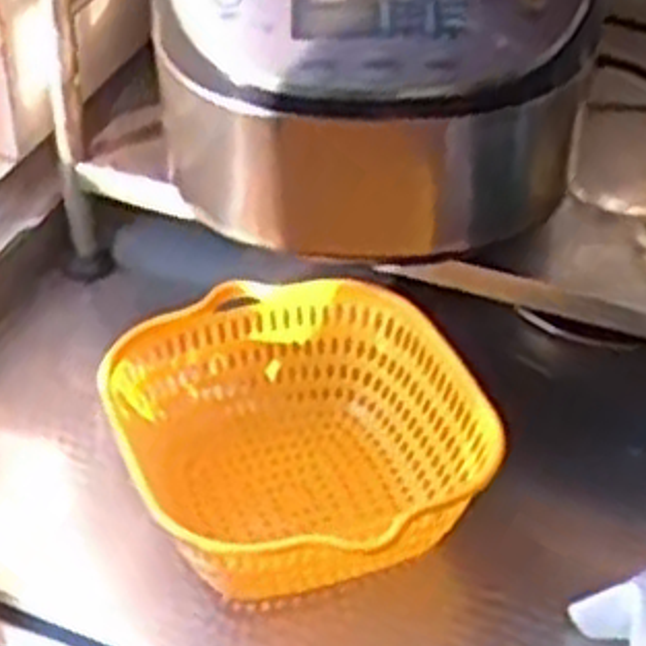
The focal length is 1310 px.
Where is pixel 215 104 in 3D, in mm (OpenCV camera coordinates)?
(-58, -117, 714)

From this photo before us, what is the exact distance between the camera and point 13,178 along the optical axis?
96.2 cm

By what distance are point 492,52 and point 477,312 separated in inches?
8.05

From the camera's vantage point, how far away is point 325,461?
0.817 meters

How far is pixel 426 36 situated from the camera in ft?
2.300

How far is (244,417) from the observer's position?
0.820m

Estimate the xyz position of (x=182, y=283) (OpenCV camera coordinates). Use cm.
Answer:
(-10.1, -2.8, 94.1)

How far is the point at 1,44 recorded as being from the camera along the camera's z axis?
2.863 ft

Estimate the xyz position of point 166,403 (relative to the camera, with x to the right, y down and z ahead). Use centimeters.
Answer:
(-9.7, 4.9, 79.9)

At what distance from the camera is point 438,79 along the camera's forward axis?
707 millimetres

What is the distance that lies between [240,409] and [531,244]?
0.673 feet

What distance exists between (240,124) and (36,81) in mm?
243

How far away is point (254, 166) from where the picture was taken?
2.358ft

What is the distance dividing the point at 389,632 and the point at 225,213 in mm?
256

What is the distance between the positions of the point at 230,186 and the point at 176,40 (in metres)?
0.085

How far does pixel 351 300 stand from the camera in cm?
81.6

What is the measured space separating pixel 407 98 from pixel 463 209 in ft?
0.340

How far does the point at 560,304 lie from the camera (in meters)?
0.812
